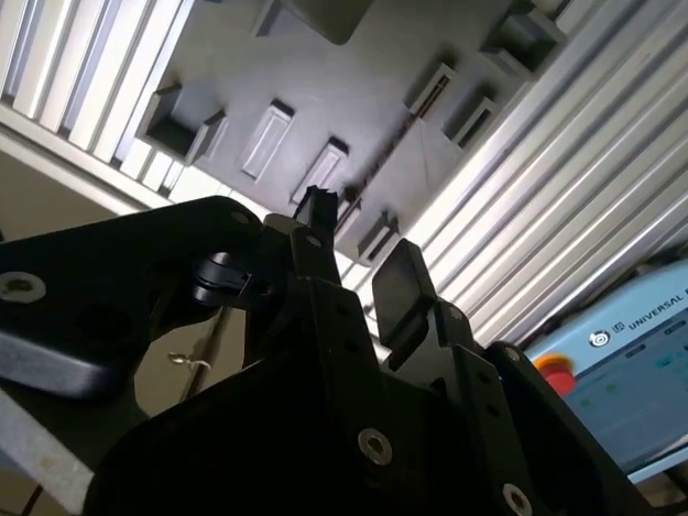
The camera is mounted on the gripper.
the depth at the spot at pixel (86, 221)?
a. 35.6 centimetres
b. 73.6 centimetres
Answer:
a.
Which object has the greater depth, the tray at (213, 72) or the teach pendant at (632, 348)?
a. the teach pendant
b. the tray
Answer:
a.
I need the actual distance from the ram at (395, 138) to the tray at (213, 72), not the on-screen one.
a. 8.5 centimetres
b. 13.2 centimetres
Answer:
b.
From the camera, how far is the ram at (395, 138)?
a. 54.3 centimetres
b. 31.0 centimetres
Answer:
b.
